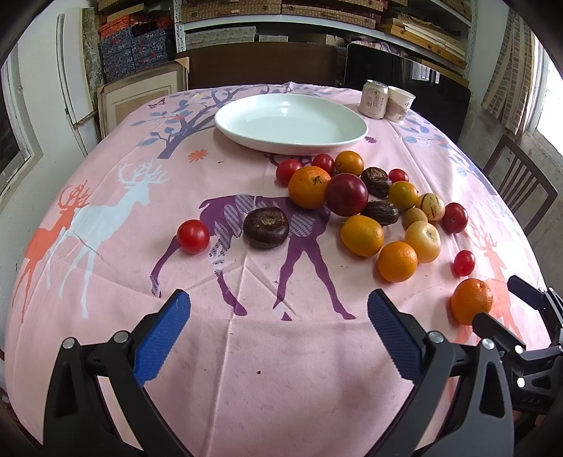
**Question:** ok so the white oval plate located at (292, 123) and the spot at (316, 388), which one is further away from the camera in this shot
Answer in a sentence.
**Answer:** Depth comparison of the white oval plate located at (292, 123) and the spot at (316, 388): the farther is the white oval plate located at (292, 123).

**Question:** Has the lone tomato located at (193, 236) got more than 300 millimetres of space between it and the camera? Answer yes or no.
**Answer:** no

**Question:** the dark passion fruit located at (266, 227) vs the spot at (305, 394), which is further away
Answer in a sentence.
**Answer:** For the dark passion fruit located at (266, 227) versus the spot at (305, 394), the deeper object is the dark passion fruit located at (266, 227).

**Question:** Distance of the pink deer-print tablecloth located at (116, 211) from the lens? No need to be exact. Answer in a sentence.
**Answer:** From where the picture was taken, the pink deer-print tablecloth located at (116, 211) is about 214 millimetres away.

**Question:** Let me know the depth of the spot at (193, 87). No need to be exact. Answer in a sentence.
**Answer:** In camera coordinates, the spot at (193, 87) has a depth of 944 millimetres.

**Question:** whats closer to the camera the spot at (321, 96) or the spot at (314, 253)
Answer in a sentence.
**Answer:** In this photo, of the spot at (321, 96) and the spot at (314, 253), the one closer to the camera is the spot at (314, 253).

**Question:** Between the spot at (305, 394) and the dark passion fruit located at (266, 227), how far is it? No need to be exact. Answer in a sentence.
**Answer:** The actual distance between the dark passion fruit located at (266, 227) and the spot at (305, 394) is close to 138 millimetres.

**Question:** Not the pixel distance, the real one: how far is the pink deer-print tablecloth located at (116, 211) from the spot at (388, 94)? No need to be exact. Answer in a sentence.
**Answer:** The distance from the pink deer-print tablecloth located at (116, 211) to the spot at (388, 94) is 577 millimetres.

